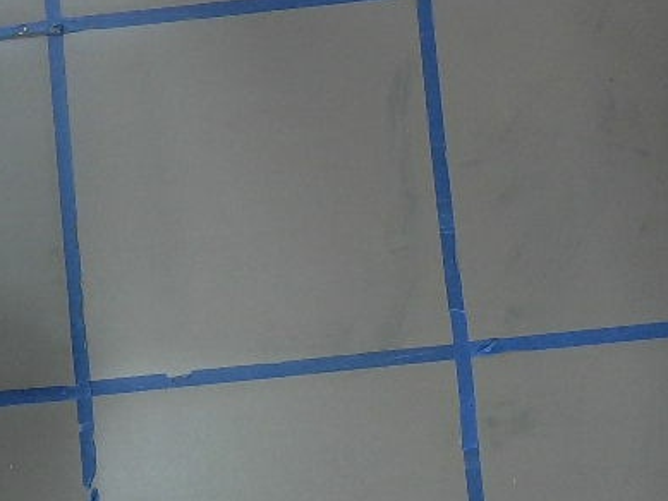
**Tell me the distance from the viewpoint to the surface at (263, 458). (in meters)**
0.499

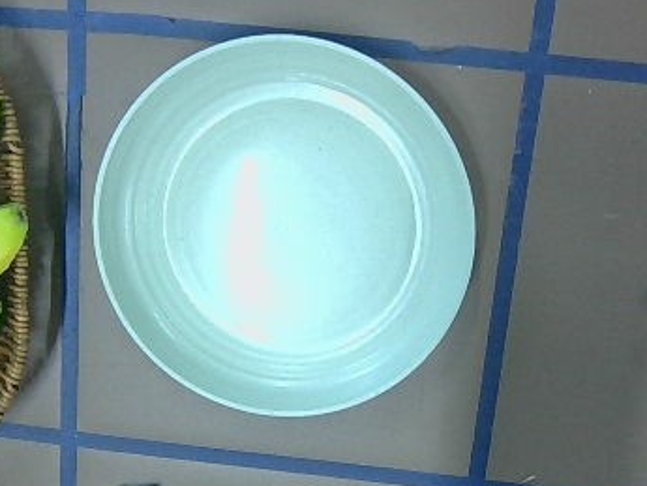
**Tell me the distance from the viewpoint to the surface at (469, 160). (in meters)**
0.456

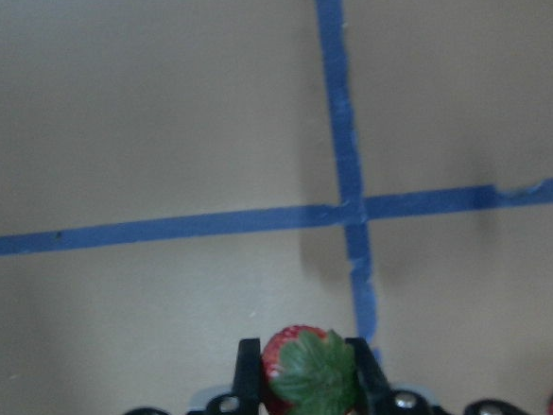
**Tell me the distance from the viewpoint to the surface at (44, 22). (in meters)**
0.184

